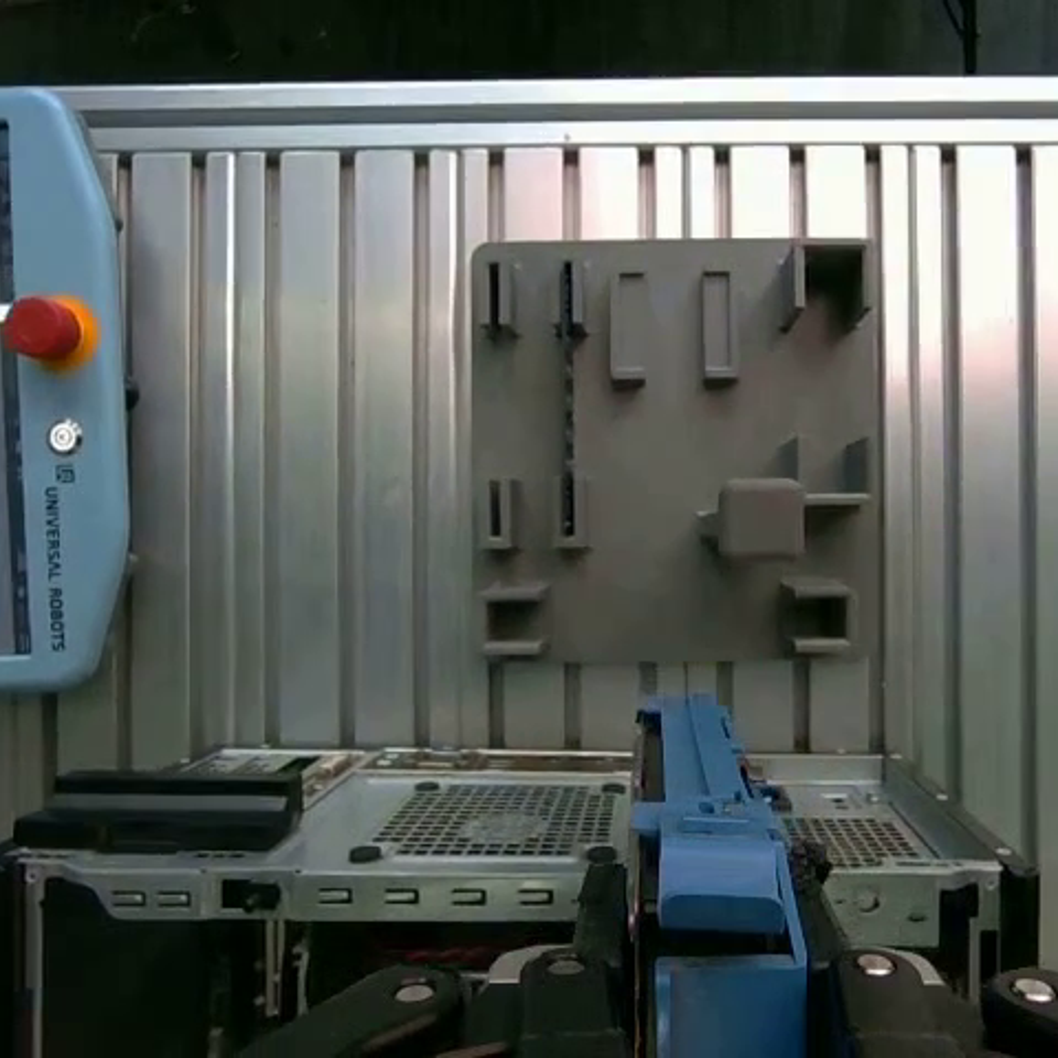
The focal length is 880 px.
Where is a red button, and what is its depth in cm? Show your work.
Position in the image: (42, 329)
Opposite edges: (42, 298), (42, 360)
Size in pixels = 360 − 298 = 62 px
True size ≈ 2.8 cm
Distance = focal length × true size / size in pixels = 880 × 2.8 / 62 = 39.7 cm
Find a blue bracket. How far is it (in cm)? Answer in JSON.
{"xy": [728, 1003], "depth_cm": 11.9}
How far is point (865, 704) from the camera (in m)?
0.452
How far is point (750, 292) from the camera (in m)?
0.444
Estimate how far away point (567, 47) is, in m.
1.261
